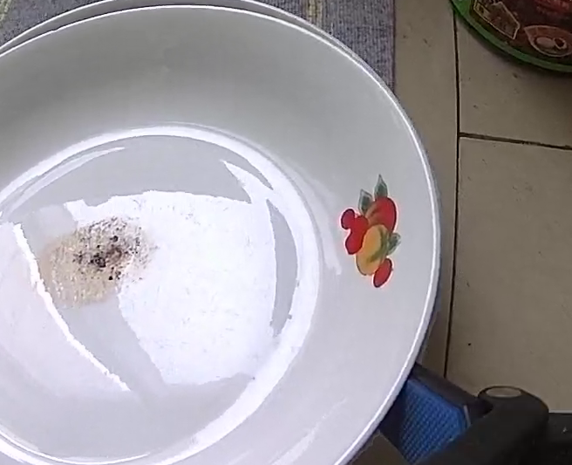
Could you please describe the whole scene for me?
A large, shiny white bowl fills most of the view, with a small patch of pale and dark grains lying inside it. Around it are light tiles, some greyish fabric at the top, part of a green-rimmed item in the upper right corner, and black and blue parts at the lower right.
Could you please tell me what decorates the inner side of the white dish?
A colourful fruit design with leaves
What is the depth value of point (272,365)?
157 mm
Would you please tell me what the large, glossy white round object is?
It is a wide, shallow bowl or basin.
